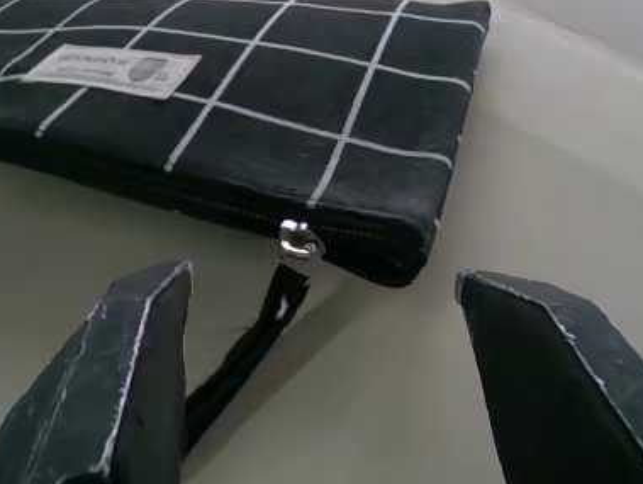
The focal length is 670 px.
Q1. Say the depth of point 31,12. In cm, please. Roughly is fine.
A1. 24 centimeters.

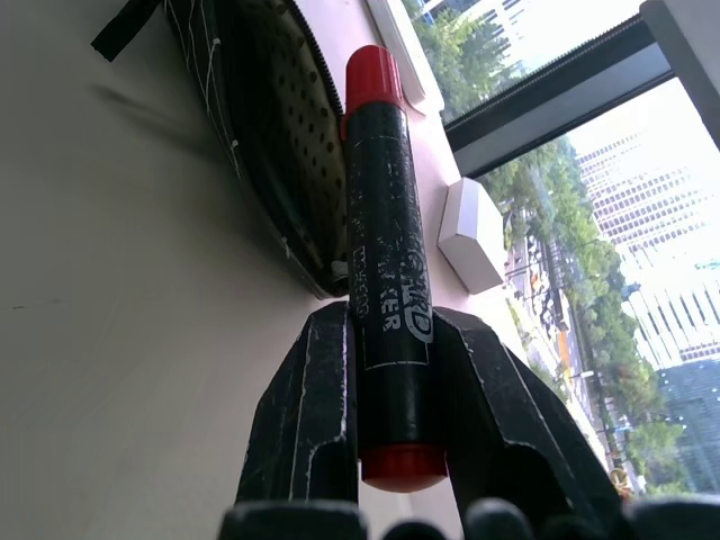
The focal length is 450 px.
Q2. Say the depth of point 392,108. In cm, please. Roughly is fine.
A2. 12 centimeters.

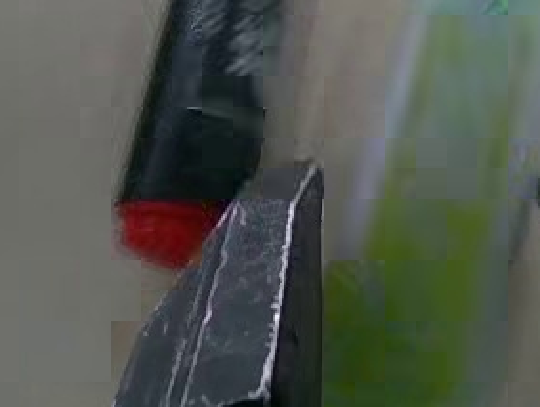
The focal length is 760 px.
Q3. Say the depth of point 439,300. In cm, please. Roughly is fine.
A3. 10 centimeters.

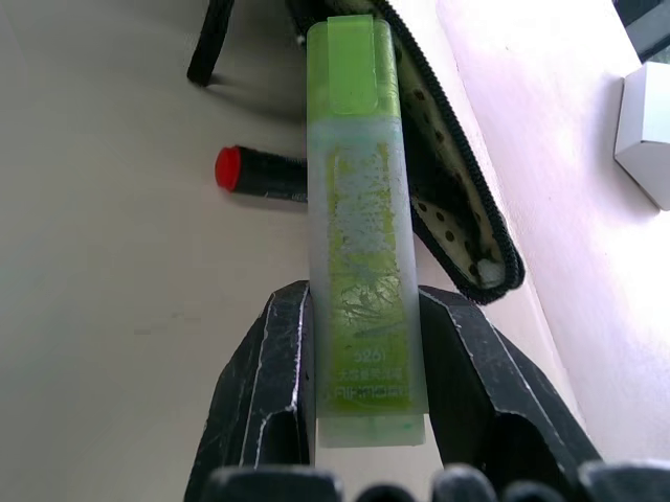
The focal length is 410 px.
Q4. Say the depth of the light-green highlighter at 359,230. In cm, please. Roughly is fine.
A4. 9 centimeters.

